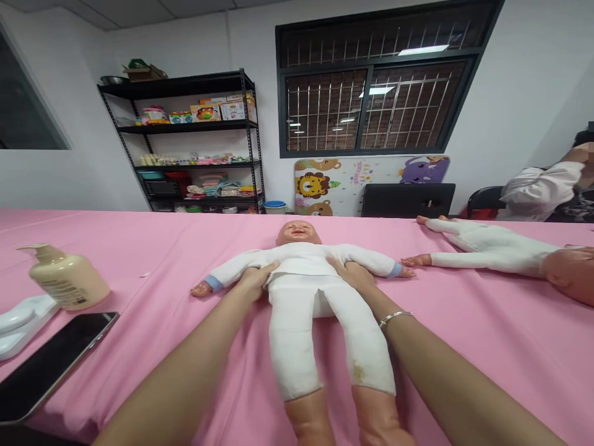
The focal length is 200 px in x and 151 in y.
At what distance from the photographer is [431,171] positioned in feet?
7.94

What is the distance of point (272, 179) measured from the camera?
2.28 metres

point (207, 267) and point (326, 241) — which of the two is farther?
point (326, 241)

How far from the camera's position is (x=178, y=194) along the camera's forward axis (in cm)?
231.8

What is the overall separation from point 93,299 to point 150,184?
2550 mm

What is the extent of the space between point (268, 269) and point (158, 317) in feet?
0.72

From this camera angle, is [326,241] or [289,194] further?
[289,194]

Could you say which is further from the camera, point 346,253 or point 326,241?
point 326,241

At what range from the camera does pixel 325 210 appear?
2.47 metres

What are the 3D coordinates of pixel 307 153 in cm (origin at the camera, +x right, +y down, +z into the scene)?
(10.8, -100.6, 218.1)

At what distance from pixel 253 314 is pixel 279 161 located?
2.16 meters

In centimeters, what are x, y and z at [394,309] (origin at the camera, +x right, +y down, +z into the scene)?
(14.6, 17.4, 31.9)

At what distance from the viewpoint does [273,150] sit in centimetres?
214.1

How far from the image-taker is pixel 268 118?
2.00 m

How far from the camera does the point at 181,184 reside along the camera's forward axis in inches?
90.14

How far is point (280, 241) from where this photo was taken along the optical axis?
48.0cm

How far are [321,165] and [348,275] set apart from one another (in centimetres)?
207.8

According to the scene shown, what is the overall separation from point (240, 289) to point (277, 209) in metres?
1.89

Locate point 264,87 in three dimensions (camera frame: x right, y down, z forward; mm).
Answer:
(-314, -1732, 1871)

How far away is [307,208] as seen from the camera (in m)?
2.41

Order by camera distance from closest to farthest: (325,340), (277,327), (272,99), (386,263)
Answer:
1. (277,327)
2. (325,340)
3. (386,263)
4. (272,99)

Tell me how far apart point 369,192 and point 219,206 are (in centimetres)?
183.2

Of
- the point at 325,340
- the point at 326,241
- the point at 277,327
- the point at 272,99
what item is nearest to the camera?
the point at 277,327
